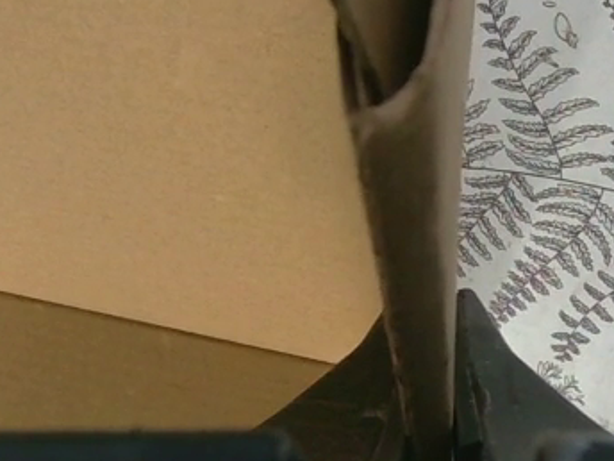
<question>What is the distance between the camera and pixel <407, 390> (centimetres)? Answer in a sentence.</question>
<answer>Along the camera's viewing axis, pixel <407, 390> is 8.6 cm out.</answer>
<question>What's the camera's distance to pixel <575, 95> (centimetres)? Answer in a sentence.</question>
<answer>The z-distance from the camera to pixel <575, 95> is 19.3 cm.</answer>
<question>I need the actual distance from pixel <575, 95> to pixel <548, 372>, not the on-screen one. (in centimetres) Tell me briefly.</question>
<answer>Straight-line distance, pixel <575, 95> to pixel <548, 372>: 7.7 cm.</answer>
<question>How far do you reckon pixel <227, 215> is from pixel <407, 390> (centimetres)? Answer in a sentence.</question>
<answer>Pixel <407, 390> lies at a distance from pixel <227, 215> of about 9.7 cm.</answer>
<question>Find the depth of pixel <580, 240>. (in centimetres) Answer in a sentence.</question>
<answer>Pixel <580, 240> is at a depth of 20.0 cm.</answer>
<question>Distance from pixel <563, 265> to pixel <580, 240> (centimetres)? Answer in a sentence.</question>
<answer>Measured point to point, pixel <580, 240> and pixel <563, 265> are 0.8 cm apart.</answer>
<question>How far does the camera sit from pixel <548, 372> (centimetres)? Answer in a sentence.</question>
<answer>Pixel <548, 372> appears at a camera distance of 20.9 cm.</answer>
